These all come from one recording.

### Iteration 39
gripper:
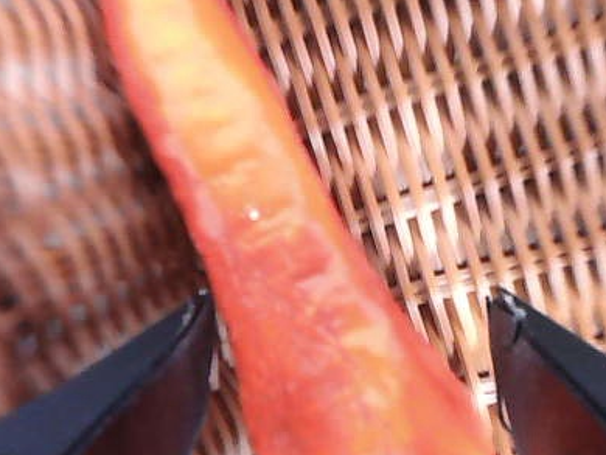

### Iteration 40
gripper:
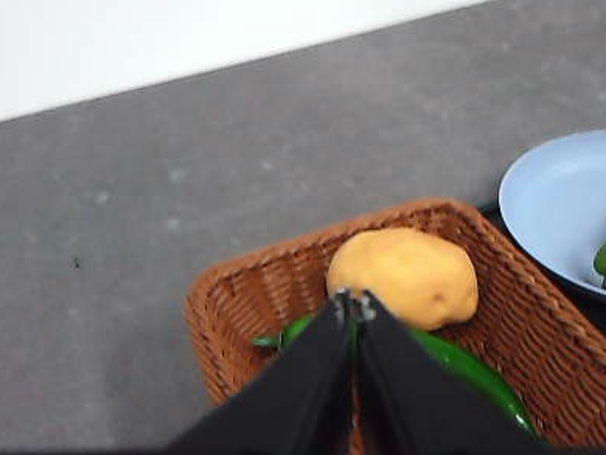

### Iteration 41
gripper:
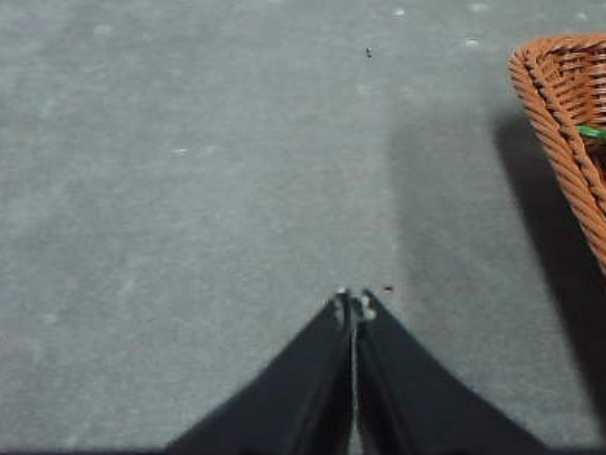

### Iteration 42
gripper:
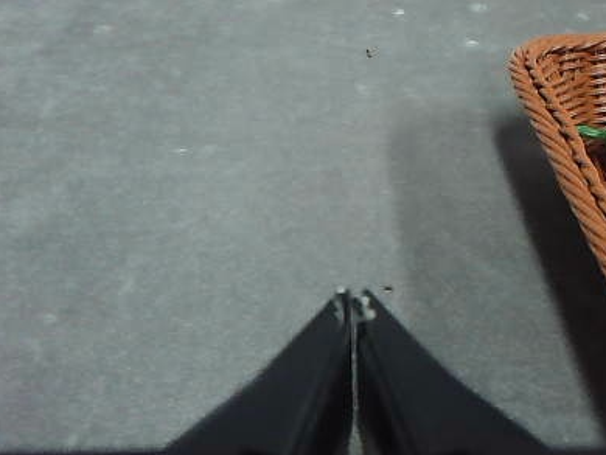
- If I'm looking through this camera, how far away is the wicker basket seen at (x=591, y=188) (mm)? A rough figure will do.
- Roughly 254 mm.
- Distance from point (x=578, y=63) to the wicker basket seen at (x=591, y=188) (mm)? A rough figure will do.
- Roughly 121 mm.
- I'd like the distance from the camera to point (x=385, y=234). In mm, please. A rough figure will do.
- Roughly 333 mm.
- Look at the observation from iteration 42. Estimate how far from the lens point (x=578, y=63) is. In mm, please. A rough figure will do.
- Roughly 347 mm.
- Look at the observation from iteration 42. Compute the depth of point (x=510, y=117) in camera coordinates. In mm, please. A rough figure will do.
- Roughly 411 mm.
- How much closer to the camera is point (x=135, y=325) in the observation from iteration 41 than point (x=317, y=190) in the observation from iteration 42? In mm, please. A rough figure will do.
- 65 mm.
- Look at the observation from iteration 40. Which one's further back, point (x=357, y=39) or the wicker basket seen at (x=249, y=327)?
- Point (x=357, y=39).
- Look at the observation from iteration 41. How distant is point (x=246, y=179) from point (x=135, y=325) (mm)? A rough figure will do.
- Roughly 108 mm.
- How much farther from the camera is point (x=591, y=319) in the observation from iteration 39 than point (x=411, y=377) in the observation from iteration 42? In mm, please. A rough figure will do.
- 62 mm.
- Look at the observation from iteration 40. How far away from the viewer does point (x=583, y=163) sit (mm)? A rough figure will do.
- Roughly 565 mm.
